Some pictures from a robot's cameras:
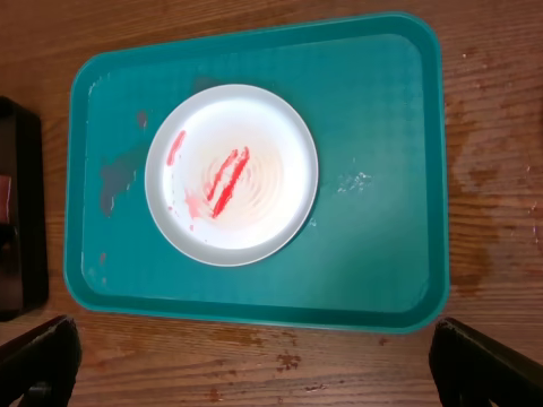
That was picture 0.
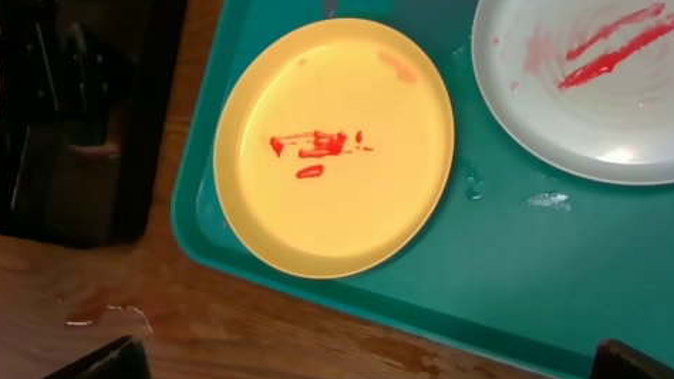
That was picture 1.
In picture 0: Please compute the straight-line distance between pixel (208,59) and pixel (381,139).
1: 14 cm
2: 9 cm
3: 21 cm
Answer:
3
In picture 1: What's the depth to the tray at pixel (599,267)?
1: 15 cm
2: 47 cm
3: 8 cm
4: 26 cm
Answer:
4
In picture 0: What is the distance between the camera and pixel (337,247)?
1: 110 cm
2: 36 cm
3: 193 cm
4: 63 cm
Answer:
2
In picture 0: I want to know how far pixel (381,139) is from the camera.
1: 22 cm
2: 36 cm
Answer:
2
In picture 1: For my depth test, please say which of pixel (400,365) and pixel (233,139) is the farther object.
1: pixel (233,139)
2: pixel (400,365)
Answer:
1
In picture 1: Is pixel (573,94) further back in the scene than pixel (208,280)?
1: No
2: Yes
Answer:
1
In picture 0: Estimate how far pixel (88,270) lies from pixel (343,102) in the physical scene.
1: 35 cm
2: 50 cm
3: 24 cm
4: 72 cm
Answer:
1
